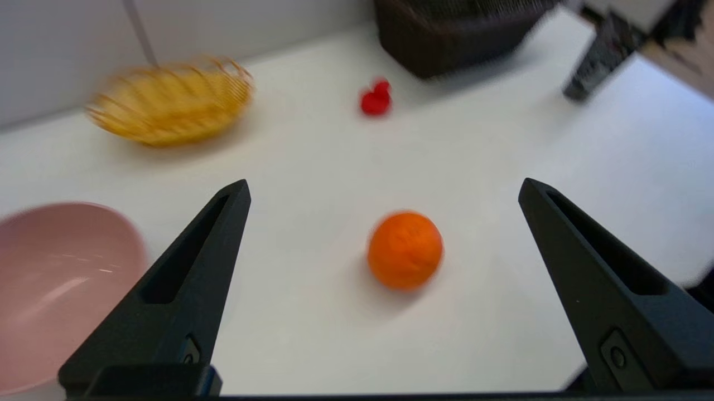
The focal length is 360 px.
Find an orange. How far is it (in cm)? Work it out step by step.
Position in the image: (405, 252)
Endpoints: (388, 287), (422, 215)
Size in the image = sqrt((422 - 388)**2 + (287 - 215)**2) = 80 px
Physical size ~ 7.6 cm
Depth = focal length * physical size / size in the image = 360 * 7.6 / 80 = 34.2 cm
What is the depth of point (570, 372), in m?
0.349
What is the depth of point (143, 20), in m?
0.435
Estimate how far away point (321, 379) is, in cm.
32.0
